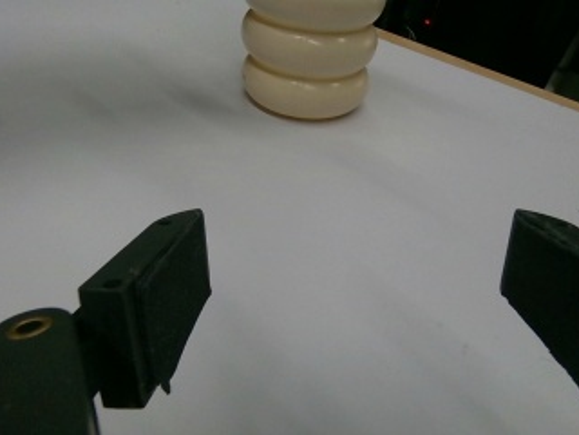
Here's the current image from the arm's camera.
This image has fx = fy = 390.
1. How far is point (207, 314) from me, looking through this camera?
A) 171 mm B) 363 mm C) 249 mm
A
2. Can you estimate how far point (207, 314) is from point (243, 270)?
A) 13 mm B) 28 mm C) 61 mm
B
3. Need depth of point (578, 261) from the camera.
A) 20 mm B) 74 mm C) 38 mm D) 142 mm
B
